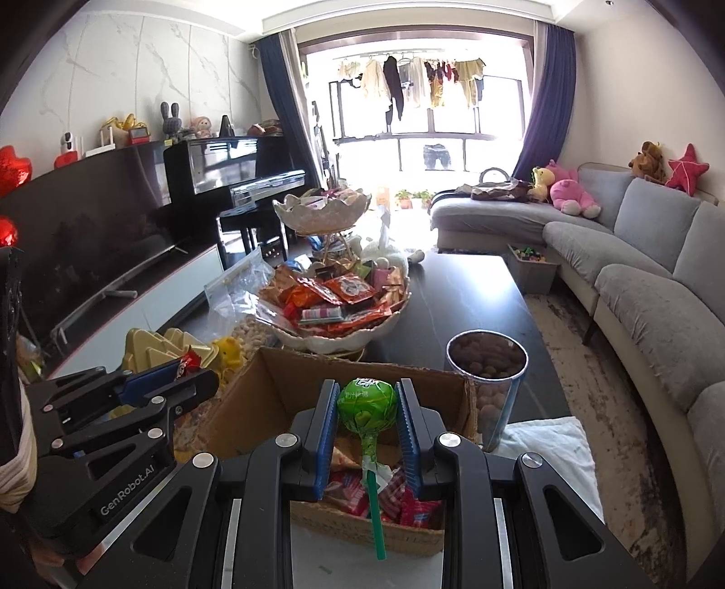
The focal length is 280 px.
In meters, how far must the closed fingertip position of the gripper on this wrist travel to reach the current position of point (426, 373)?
0.137

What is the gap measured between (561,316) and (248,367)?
1483 mm

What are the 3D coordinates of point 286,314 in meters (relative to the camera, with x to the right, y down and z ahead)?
(-0.144, 0.004, 0.492)

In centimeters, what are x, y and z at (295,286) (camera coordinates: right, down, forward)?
(-13.9, -5.0, 53.7)

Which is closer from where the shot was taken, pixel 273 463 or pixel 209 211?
pixel 273 463

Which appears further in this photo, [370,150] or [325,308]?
[370,150]

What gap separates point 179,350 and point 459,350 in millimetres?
381

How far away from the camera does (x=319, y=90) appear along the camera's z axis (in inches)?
121.16

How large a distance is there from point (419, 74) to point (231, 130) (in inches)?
81.18

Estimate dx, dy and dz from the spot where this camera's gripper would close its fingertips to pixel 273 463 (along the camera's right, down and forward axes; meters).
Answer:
(-0.026, 0.004, -0.065)

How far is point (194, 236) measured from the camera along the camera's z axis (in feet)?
5.016

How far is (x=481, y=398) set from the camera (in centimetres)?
26.8

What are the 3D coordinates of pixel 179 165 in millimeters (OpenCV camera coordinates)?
(-1161, -914, 1271)

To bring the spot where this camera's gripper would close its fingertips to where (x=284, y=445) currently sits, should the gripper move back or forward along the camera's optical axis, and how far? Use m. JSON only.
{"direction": "back", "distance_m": 0.057}

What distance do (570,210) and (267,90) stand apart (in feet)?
9.867

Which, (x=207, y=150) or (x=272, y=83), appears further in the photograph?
(x=272, y=83)

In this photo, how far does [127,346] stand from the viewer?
276mm

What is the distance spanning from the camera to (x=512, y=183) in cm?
177.8

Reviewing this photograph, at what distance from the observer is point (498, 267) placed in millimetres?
826

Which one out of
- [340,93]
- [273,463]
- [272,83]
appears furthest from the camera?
[340,93]

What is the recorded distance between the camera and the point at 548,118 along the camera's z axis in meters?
1.635

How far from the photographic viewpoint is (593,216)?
1.430 metres

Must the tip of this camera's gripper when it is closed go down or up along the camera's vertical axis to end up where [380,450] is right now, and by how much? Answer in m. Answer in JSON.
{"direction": "down", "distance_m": 0.141}

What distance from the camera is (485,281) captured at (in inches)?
29.23

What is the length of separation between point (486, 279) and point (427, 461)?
2.532 ft

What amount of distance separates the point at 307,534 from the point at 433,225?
71.09 inches

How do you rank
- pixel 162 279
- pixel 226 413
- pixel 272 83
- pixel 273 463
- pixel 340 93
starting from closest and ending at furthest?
pixel 273 463 → pixel 226 413 → pixel 162 279 → pixel 272 83 → pixel 340 93
